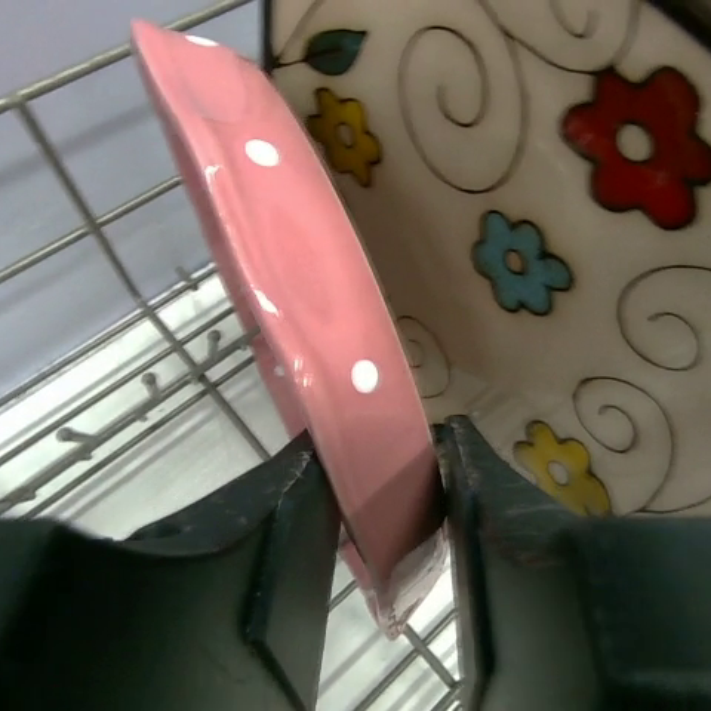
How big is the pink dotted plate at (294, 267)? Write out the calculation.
Real span ≈ 13.7 cm
Edge pixels: (200, 39), (426, 590)
Apparent span = √((426 − 200)² + (590 − 39)²) = 596 px
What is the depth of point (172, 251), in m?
0.313
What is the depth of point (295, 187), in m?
0.123
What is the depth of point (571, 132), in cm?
14.1
